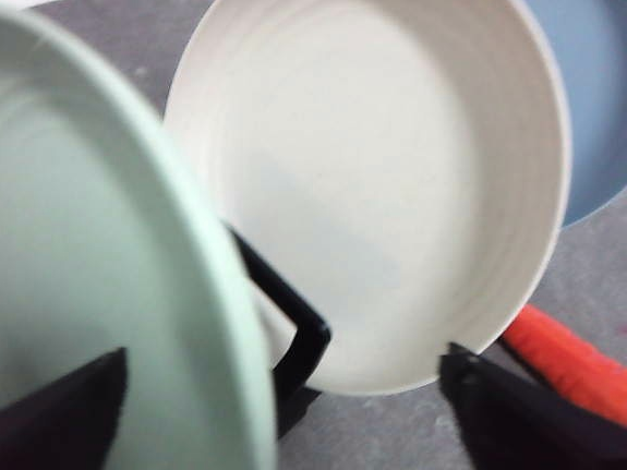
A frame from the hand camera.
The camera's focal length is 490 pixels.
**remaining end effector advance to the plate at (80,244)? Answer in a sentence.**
The fingertips would draw even with the plate at (80,244) after a forward move of 3.9 cm.

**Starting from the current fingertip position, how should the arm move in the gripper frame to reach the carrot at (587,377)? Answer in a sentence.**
To bring the fingertips to the carrot at (587,377), the gripper must move 17.0 cm to the right, 8.8 cm down and 12.5 cm forward.

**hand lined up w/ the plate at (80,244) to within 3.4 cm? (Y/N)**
N

